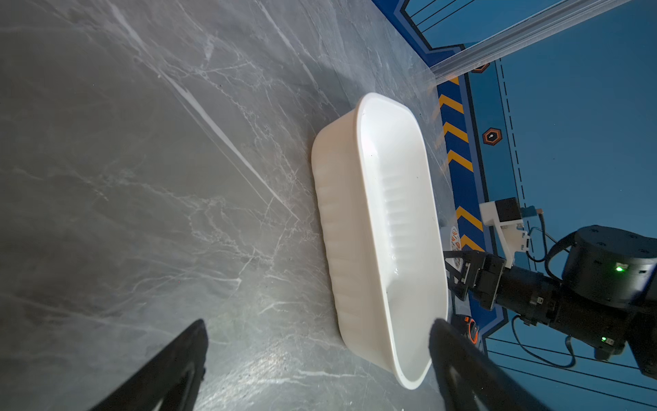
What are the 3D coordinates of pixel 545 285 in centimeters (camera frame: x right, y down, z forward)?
(29.1, 10.2, 30.0)

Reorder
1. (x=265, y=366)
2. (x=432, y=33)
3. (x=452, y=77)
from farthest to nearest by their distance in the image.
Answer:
(x=452, y=77) > (x=432, y=33) > (x=265, y=366)

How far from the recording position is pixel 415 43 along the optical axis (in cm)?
59.2

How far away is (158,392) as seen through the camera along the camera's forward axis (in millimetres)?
64

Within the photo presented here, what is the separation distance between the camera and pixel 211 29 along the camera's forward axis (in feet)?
0.556

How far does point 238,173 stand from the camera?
17.0 centimetres

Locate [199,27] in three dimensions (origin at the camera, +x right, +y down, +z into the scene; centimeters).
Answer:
(-8.8, -11.6, 16.3)

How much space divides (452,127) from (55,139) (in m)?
0.855

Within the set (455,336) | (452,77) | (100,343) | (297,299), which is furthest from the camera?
(452,77)

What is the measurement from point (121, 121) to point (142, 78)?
29mm

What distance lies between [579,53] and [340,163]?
0.784 meters

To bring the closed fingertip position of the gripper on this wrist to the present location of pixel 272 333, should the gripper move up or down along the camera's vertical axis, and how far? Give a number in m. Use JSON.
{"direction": "down", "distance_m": 0.042}

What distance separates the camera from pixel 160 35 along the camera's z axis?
14.4cm

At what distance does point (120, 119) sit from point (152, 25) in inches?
2.46

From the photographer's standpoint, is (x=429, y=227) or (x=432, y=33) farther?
(x=432, y=33)

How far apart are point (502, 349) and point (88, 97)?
3.029 feet

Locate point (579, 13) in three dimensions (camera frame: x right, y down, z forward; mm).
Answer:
(608, -417, 543)

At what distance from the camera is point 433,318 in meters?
0.283

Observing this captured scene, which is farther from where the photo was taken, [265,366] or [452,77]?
[452,77]

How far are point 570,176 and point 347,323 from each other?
0.732 m

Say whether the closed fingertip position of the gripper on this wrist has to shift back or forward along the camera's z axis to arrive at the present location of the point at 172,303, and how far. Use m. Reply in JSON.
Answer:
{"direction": "forward", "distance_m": 0.036}

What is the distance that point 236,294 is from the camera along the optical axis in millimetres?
158

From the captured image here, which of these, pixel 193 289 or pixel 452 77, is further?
pixel 452 77

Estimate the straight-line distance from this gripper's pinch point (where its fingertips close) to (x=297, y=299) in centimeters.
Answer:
10.7

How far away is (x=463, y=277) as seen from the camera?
328mm

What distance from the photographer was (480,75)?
68.9 cm

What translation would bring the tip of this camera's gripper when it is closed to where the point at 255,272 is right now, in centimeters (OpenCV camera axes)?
(-4.9, -0.2, 7.6)
